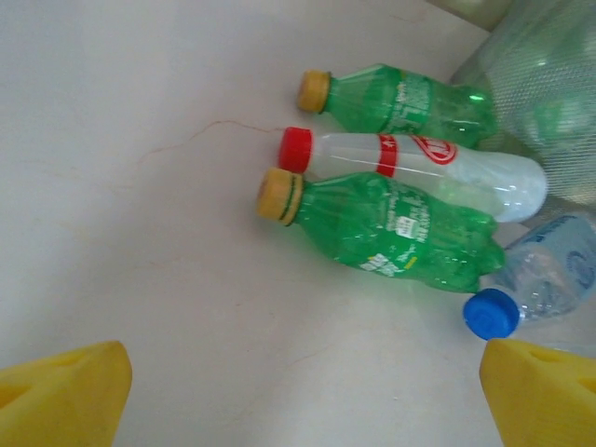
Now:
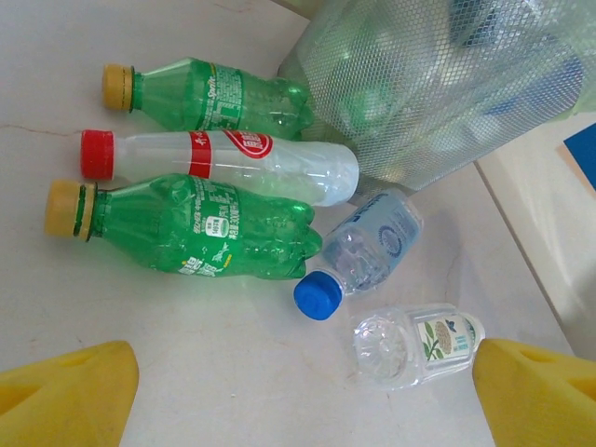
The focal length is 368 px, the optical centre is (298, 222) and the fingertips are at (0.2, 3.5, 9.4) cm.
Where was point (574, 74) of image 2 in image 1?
out of view
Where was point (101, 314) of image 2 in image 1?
[288, 293]
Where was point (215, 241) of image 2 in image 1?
[403, 241]
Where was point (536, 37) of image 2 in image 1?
out of view
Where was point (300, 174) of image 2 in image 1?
[482, 185]
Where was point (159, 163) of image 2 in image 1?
[349, 162]
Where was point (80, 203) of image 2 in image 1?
[291, 191]
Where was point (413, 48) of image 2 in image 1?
out of view
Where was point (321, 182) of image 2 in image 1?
[503, 196]
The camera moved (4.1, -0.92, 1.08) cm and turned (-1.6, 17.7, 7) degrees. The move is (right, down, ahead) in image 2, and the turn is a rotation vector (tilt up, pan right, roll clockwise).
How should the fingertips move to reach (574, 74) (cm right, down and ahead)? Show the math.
Match in image 1: out of view, so can't triangulate
Depth: about 23.6 cm
Right of the camera: about 17.9 cm
Down from the camera: about -9.7 cm
From the fingertips = (right, down, depth) - fingertips = (17.9, -9.7, 23.6) - (0.2, 3.5, 9.4) = (17.7, -13.2, 14.2) cm
Would closing now pinch that exact spot? no
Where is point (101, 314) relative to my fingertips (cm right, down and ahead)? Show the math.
Match in image 1: (288, 293)
Lens distortion: small
Corrected for the turn = (288, 293) rotated by (1.6, -17.7, -7) degrees = (179, 294)
Disparity in x = 179 - 101 = 78 px
Pixels from centre = 179 - 298 = -119 px
Depth = (focal length * move right - pixels from centre * move ahead) / disparity = (368 * 4.1 - (-119) * 1.08) / 78 = (1508.8 - (-128.52)) / 78 = 1637.32 / 78 = 21.0 cm
Right of the camera: about -11.4 cm
Down from the camera: about 5.3 cm
From the fingertips = (right, down, depth) - fingertips = (-11.4, 5.3, 21.0) - (0.2, 3.5, 9.4) = (-11.6, 1.8, 11.6) cm
Would closing now pinch that exact spot? no
